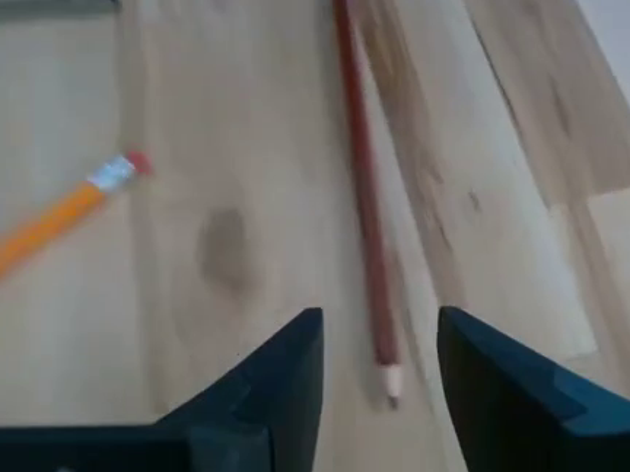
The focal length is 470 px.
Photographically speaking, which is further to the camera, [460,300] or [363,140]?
[363,140]

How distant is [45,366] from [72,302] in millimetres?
21

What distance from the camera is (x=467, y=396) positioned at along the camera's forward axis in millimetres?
85

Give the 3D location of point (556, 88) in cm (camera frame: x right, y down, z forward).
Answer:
(9.0, -5.5, 17.1)

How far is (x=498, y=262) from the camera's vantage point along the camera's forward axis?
15.0 centimetres

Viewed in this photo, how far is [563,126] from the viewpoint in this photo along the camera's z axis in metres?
0.165

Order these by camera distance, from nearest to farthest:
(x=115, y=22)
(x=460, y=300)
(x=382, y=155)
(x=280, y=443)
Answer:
(x=280, y=443), (x=460, y=300), (x=382, y=155), (x=115, y=22)

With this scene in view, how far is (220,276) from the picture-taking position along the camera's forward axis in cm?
15.8

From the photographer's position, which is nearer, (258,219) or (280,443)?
(280,443)

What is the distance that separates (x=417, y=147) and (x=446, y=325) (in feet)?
0.288

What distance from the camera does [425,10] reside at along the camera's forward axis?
0.619 feet

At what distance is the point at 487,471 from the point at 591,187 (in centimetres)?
11.7

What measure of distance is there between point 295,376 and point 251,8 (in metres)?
0.173

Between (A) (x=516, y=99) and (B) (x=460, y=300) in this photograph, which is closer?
(B) (x=460, y=300)

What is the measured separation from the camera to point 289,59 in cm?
18.7

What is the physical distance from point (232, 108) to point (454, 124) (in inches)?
3.25

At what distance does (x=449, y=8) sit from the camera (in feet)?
0.617

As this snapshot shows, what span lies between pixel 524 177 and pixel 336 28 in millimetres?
94

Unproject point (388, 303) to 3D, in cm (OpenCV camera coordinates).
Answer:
(2.4, 2.2, 14.9)

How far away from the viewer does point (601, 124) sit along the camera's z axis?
0.164 m

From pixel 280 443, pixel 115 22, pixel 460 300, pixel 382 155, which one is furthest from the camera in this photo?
pixel 115 22

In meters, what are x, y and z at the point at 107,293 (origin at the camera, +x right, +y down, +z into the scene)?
(-0.069, 0.019, 0.160)

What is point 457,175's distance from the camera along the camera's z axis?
0.162 meters
